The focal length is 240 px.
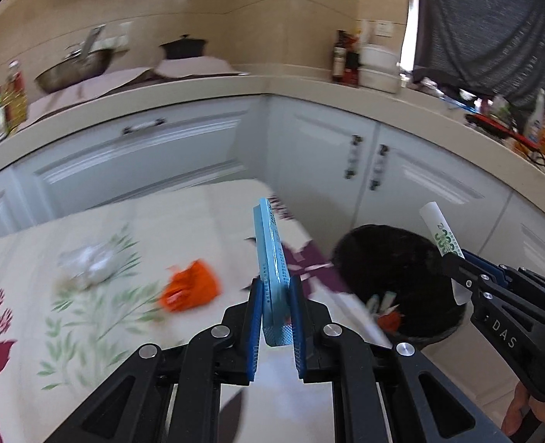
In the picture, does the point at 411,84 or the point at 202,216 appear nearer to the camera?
the point at 202,216

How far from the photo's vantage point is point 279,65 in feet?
2.48

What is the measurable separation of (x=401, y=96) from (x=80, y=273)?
3.736ft

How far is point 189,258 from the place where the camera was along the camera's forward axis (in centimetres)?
26.7

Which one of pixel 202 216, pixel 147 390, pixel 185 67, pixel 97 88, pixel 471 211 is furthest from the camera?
pixel 185 67

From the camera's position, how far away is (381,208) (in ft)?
1.83

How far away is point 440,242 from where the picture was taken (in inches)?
6.39

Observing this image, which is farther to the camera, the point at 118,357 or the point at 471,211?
the point at 471,211

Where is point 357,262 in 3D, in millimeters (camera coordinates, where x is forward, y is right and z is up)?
(448, 169, -82)

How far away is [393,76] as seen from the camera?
0.73 meters

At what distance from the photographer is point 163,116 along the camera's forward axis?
53.9 cm

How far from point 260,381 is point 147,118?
0.62m

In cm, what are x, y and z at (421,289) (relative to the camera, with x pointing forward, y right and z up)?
(42.8, 32.7, -14.7)

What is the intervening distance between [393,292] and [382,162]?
0.998ft

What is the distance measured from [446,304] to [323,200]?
18.33 inches

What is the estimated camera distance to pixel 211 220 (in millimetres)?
328

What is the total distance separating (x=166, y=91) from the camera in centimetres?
49.4

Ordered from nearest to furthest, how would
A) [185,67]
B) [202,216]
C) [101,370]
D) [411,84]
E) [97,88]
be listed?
[101,370], [202,216], [97,88], [185,67], [411,84]

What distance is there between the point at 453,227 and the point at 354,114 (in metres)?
0.35

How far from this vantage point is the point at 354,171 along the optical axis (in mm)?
580

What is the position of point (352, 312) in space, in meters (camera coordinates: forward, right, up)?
(0.215, 0.080, -0.091)

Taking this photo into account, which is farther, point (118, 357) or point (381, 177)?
point (381, 177)

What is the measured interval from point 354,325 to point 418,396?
177mm
